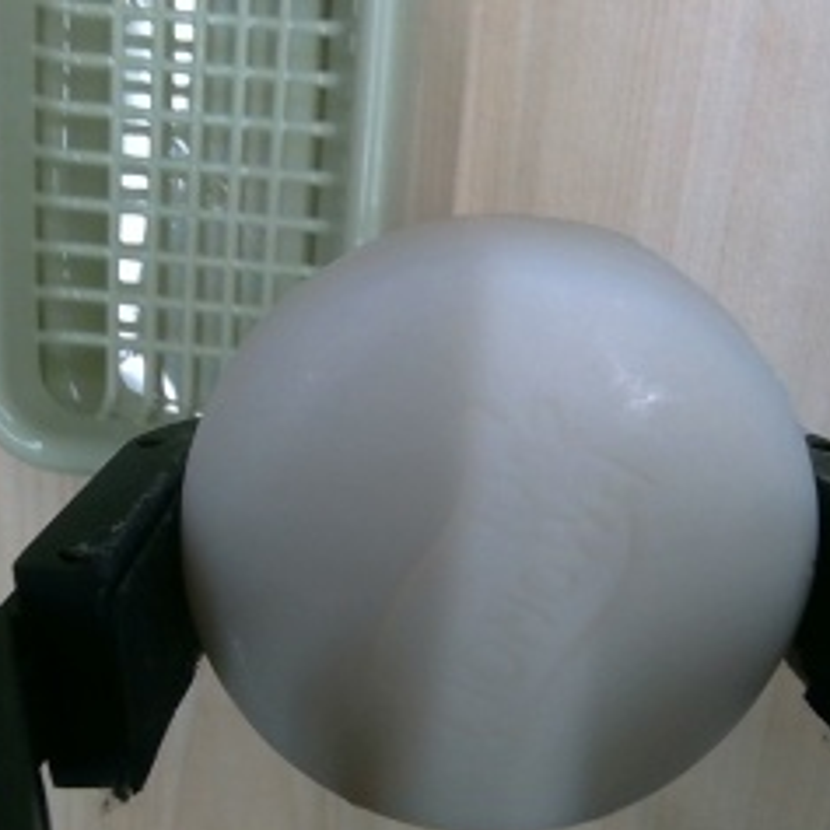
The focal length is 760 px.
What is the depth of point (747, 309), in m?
0.175
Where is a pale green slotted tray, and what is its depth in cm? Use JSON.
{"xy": [180, 131], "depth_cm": 16.3}
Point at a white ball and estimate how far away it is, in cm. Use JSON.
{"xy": [499, 499], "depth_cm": 6.9}
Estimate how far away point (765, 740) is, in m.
0.200
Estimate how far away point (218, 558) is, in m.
0.076
